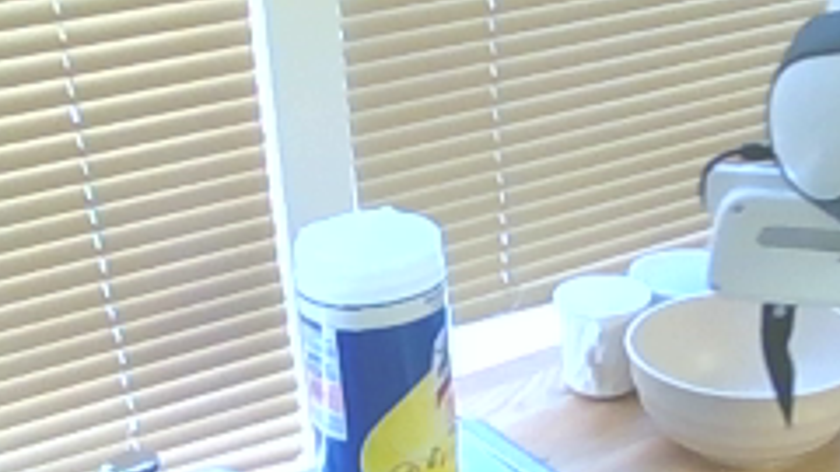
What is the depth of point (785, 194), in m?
0.775
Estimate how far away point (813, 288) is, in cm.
80.0
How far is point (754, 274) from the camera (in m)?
0.806
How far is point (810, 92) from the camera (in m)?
0.601
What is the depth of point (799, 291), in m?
0.804
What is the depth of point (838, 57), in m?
0.587
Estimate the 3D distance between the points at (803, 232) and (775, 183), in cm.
3.3
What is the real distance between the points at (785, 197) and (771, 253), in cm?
3.7
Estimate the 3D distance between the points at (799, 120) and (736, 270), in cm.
20.9
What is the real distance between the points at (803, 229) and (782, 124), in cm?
17.6
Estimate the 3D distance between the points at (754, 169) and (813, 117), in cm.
18.6
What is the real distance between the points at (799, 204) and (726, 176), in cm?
4.5
